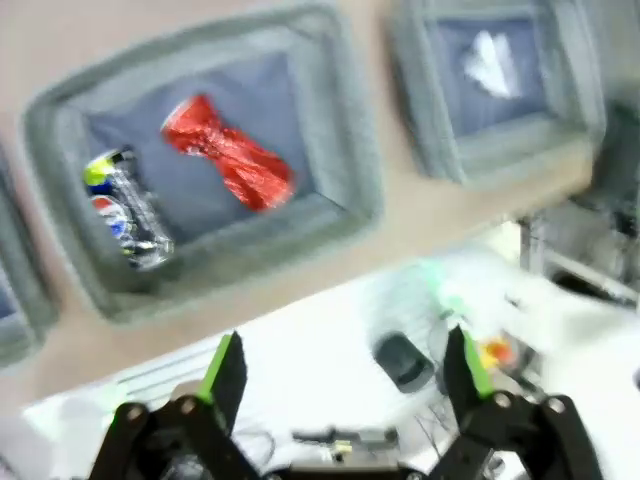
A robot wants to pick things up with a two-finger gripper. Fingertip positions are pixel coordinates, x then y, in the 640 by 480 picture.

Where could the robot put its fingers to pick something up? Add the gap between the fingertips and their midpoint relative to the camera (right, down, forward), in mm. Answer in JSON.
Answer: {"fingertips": [[207, 177], [250, 124]], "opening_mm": 64, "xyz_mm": [-90, -89, 325]}

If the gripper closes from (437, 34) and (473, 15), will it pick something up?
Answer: No

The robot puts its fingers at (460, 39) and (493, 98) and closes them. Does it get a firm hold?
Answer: Yes

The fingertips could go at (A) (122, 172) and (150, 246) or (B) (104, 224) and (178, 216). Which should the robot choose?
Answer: B

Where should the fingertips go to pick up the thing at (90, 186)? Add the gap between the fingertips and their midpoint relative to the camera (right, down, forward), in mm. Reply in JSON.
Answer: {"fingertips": [[100, 219], [165, 189]], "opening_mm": 73, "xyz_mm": [-182, -39, 310]}

